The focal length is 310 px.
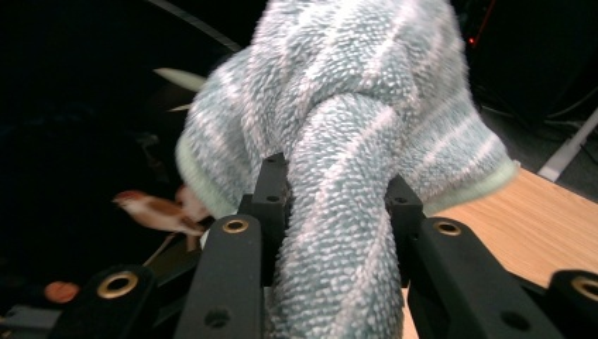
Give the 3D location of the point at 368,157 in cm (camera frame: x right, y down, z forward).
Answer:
(1.9, -0.3, 8.1)

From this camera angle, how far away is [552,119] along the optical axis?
1522 mm

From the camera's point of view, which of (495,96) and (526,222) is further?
(495,96)

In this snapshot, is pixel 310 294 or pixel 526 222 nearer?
pixel 310 294

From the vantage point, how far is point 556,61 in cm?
124.2

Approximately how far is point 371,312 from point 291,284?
18 millimetres

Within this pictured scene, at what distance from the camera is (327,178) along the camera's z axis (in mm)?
78

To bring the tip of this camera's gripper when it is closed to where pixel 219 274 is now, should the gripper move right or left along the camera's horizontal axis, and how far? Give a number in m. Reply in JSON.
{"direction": "left", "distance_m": 0.023}

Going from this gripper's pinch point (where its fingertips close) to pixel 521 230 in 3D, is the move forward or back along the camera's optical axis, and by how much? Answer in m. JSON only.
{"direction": "forward", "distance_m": 0.219}

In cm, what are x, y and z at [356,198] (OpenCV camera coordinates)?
(1.4, 0.7, 7.5)

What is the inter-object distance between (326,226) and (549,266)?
0.34 meters

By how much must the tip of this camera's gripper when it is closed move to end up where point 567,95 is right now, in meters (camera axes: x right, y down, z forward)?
(1.133, -0.320, 1.178)

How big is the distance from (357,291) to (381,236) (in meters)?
0.01

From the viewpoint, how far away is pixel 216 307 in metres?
0.05

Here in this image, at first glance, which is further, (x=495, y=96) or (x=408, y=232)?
(x=495, y=96)

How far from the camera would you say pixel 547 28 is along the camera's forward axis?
1.25m

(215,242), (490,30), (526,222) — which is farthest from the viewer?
(490,30)

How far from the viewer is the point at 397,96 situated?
0.09 metres

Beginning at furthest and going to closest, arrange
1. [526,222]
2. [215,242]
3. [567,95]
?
[567,95] > [526,222] > [215,242]

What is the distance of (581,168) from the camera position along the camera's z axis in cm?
136.9

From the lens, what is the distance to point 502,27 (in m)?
1.45

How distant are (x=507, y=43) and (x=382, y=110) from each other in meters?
1.76

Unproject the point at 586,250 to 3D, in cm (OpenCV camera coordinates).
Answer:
(29.7, 8.4, 31.5)

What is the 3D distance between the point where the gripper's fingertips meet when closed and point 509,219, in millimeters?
328

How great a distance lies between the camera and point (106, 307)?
52 mm

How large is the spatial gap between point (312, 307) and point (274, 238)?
19 mm
